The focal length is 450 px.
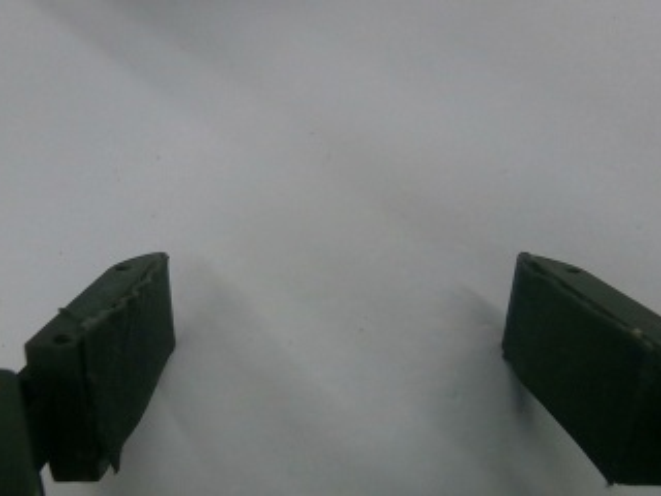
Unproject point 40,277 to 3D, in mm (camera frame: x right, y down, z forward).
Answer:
(-74, 8, 108)

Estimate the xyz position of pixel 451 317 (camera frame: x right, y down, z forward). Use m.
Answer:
(0.029, 0.017, 0.112)

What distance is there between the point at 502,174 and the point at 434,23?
6.9 cm

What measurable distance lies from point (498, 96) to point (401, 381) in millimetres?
99

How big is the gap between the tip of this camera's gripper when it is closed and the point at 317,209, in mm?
20

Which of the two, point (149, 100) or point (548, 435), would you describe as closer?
point (548, 435)

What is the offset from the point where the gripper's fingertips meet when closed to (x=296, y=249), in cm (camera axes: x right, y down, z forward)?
(-0.9, -0.6, 0.5)

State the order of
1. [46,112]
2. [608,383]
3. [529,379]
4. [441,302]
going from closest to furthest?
[608,383], [529,379], [441,302], [46,112]

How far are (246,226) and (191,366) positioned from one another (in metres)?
0.039

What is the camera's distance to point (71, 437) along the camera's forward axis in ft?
0.198

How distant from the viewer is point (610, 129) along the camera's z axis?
145mm

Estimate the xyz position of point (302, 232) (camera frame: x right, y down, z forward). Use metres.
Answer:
(-0.008, -0.004, 0.120)

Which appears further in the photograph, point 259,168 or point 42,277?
point 259,168

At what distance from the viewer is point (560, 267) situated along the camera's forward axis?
0.273ft

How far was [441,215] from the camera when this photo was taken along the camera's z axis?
12.6cm

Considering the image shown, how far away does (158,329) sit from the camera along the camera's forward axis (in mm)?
80

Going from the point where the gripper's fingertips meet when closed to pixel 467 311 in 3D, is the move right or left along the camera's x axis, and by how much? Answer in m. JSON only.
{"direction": "right", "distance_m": 0.033}

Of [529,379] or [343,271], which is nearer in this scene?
[529,379]

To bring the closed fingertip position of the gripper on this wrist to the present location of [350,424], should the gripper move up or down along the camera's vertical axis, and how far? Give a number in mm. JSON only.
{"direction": "down", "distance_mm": 32}

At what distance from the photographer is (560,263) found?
3.34 inches

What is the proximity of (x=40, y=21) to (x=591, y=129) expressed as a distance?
0.627 feet

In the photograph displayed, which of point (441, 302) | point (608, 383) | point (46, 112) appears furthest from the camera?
point (46, 112)

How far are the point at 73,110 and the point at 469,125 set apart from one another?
0.407ft

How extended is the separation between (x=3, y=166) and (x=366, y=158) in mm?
106

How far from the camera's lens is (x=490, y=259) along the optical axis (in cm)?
12.0

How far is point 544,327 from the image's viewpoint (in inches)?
3.17

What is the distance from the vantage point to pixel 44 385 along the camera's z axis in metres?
0.058
